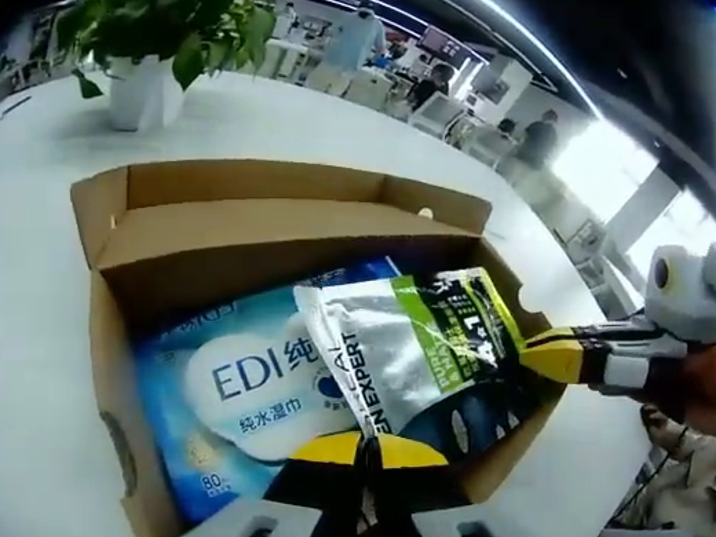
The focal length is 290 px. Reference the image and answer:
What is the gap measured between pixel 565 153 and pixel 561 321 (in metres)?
4.820

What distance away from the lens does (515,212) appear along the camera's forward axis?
76.5cm

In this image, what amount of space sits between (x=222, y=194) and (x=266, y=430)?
21.7 cm

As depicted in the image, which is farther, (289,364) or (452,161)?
(452,161)

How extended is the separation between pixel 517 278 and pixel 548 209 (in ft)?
15.021

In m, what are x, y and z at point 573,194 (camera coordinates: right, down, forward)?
(3.351, -1.268, 3.553)

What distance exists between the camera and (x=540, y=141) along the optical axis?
2.532 m

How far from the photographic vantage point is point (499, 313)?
0.593 ft

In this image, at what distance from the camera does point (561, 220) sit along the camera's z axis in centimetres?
361.9

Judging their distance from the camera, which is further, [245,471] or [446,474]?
[245,471]

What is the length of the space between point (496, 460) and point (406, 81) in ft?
10.329

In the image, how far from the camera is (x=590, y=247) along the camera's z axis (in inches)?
127.79

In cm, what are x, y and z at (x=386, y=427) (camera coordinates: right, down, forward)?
(1.2, 7.2, 11.7)

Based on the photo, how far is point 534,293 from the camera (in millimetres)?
453

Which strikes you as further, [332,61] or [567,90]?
[567,90]

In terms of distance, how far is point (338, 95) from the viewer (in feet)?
7.768

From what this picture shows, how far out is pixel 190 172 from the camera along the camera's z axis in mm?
224

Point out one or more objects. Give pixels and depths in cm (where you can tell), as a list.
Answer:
- open shoe box (260,223)
- blue wipes pack (240,388): 12.8 cm
- potted plant (164,24)
- silver-green pouch (419,347): 14.6 cm
